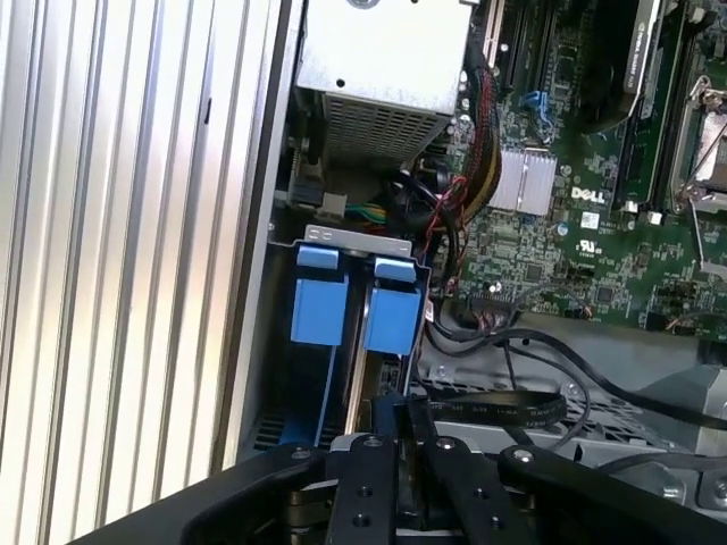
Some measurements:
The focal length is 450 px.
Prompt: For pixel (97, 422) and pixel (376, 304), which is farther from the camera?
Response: Pixel (97, 422)

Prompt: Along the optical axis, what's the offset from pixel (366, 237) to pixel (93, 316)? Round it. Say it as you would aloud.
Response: Six inches

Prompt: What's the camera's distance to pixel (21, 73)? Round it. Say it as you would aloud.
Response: Twelve inches

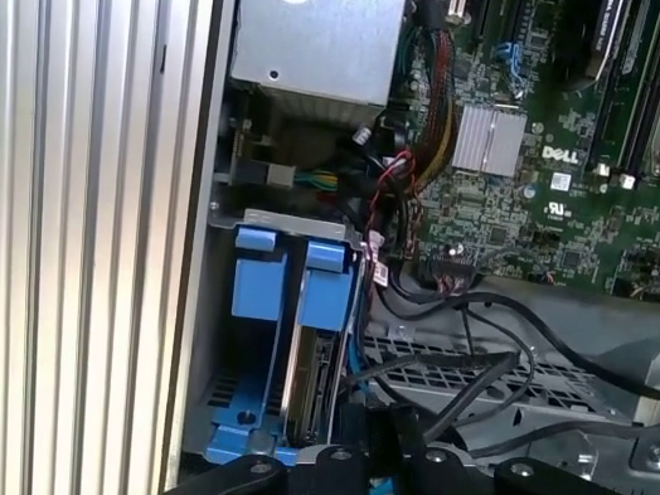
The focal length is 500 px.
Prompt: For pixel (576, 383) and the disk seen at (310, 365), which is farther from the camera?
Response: Pixel (576, 383)

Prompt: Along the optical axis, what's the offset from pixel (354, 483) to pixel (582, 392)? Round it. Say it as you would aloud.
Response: Nine inches

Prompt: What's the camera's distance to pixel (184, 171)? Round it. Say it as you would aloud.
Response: Fourteen inches

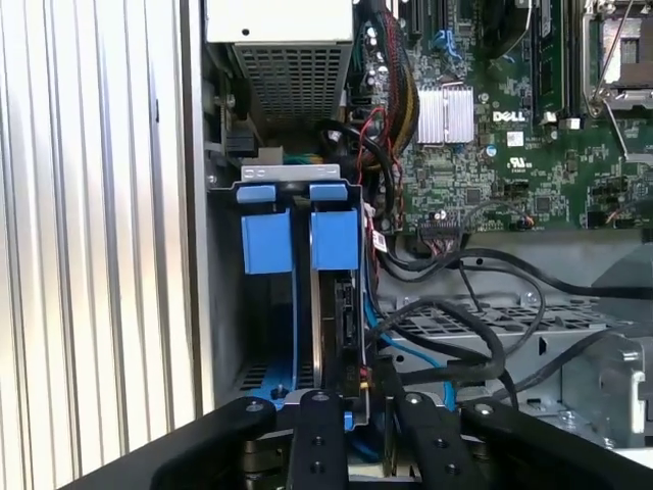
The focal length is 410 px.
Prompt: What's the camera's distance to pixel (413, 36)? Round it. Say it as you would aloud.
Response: Twelve inches

